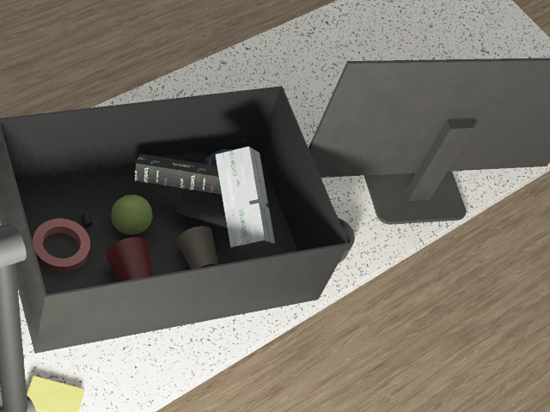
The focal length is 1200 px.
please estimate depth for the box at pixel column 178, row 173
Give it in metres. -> 2.47 metres
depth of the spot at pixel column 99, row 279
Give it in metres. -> 2.42 metres
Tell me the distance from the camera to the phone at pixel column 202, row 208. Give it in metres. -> 2.51 metres
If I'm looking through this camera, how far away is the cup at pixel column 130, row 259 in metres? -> 2.37 metres
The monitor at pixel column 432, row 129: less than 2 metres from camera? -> No
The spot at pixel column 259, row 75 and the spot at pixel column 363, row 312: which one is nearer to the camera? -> The spot at pixel column 259, row 75
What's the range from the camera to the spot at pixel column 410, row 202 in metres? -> 2.72 metres
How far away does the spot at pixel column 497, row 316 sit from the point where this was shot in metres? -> 3.68 metres
